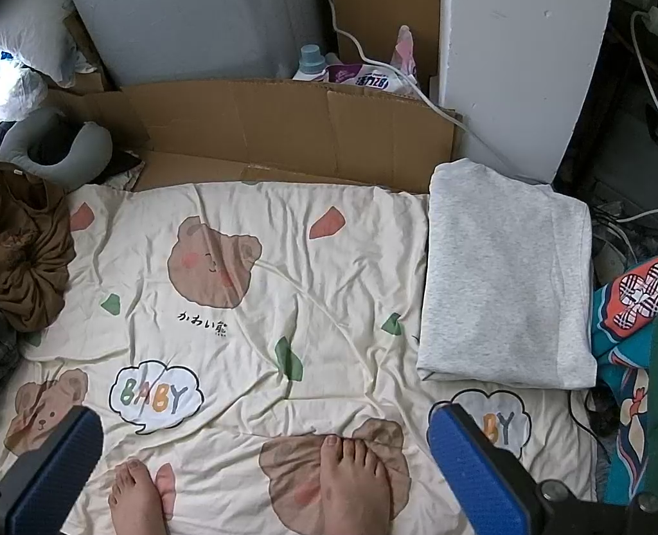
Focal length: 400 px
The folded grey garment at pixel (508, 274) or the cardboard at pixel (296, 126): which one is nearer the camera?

the folded grey garment

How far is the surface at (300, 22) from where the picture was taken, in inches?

29.4 in

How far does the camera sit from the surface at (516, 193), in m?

0.620 m

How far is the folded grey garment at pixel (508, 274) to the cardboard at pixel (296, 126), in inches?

19.0 in

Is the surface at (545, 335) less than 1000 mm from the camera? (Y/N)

Y

